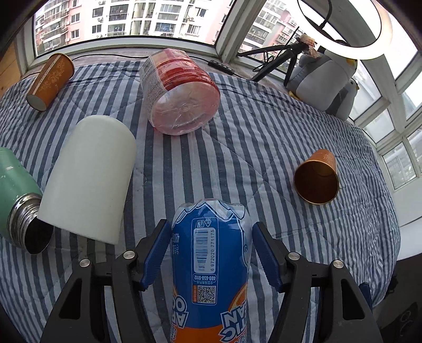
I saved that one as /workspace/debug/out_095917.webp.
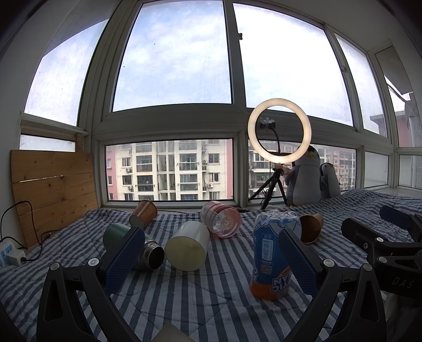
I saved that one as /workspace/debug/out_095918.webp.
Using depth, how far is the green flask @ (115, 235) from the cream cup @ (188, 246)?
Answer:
About 15.1 centimeters
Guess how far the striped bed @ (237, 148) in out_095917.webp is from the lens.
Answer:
About 22.9 centimeters
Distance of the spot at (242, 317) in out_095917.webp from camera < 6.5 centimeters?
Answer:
No
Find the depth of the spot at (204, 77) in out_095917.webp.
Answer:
About 14.6 centimeters
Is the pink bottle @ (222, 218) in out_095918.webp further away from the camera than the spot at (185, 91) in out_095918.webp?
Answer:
No
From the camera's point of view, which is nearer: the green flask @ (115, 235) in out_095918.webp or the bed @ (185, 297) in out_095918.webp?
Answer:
The bed
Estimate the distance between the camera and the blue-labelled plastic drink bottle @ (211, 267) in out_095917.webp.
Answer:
About 9.5 centimeters
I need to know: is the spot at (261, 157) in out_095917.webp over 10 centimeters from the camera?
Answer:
Yes
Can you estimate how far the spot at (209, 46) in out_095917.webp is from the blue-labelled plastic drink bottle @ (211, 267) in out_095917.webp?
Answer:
About 52.9 centimeters
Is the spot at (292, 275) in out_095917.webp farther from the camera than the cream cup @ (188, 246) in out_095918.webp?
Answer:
No
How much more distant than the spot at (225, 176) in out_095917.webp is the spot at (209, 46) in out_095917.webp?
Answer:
About 16.4 centimeters
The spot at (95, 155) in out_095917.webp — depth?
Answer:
About 9.4 centimeters
